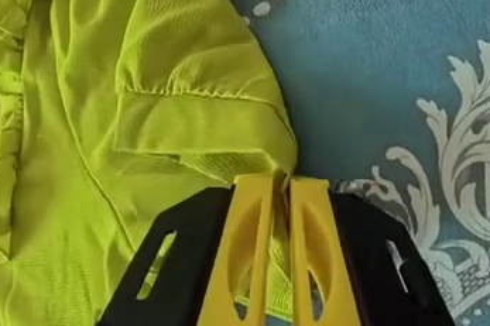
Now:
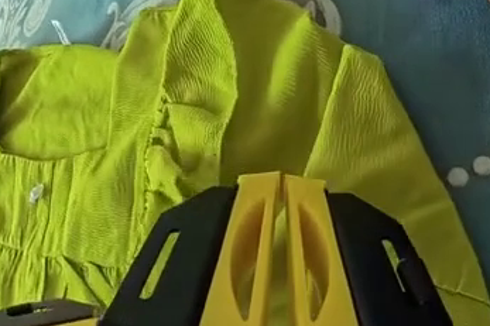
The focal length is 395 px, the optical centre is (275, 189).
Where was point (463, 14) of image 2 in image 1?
out of view
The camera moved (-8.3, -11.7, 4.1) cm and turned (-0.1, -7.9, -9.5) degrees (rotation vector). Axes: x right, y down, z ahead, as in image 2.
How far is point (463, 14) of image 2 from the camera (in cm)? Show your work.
In image 1: out of view, so can't triangulate
Estimated depth ≈ 25.1 cm
